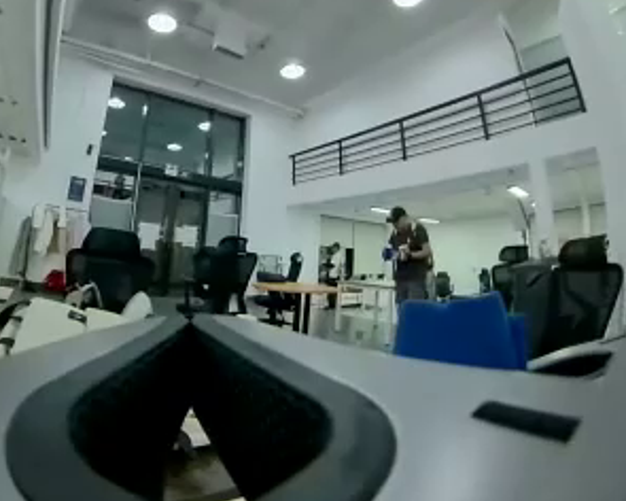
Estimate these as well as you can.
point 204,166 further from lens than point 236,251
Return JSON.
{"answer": true}
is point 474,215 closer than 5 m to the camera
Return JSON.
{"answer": false}
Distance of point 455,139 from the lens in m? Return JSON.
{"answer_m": 5.3}
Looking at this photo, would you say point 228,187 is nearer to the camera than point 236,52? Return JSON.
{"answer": false}
